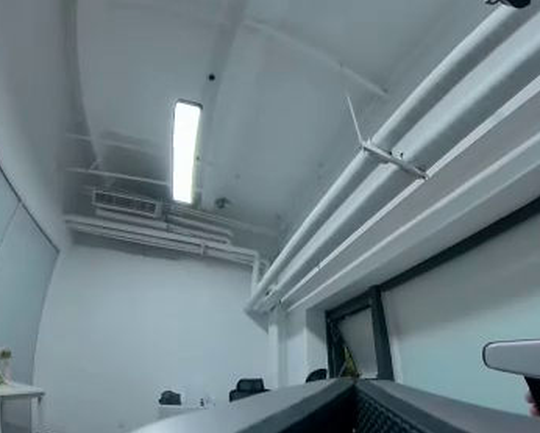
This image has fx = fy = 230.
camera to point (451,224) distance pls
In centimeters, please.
103.5 cm.
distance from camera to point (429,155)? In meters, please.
0.963 m.
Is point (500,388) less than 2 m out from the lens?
Yes.
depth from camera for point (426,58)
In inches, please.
56.7 in.
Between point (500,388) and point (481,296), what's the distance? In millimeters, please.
574 mm.
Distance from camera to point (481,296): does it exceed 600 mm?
Yes.
